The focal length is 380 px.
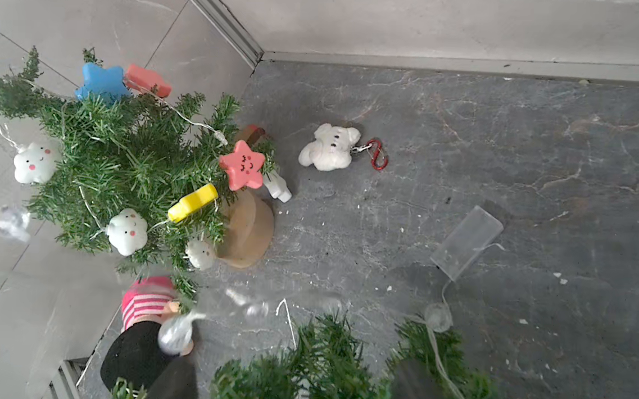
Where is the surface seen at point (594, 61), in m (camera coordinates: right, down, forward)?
(0.315, -0.150, 0.439)

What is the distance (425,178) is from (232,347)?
1.137 feet

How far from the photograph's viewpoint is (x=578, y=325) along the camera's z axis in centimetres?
36.4

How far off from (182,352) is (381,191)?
35.8 centimetres

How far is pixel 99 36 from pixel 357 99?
0.470 m

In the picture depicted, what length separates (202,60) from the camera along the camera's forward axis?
77.9 cm

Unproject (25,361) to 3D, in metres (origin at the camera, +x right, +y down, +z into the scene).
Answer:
(-0.547, 0.277, 0.701)

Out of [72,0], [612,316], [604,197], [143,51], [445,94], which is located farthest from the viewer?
[143,51]

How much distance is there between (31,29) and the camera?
559 millimetres

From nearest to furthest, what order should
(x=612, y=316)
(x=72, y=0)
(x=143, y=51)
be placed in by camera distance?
(x=612, y=316) < (x=72, y=0) < (x=143, y=51)

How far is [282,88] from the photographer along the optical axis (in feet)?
2.383

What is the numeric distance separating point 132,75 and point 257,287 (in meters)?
0.322

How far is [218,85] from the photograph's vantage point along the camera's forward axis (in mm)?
825

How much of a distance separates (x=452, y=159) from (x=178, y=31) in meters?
0.583

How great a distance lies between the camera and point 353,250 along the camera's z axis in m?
0.508

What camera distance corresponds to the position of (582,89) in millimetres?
433

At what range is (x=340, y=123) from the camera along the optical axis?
1.985 ft

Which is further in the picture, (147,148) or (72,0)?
(72,0)

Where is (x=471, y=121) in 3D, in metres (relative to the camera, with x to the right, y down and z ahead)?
(0.194, -0.095, 0.490)

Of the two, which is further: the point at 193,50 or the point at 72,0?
the point at 193,50

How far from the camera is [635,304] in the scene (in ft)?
1.145

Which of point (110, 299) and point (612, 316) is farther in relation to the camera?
point (110, 299)

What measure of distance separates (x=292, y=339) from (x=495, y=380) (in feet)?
0.777
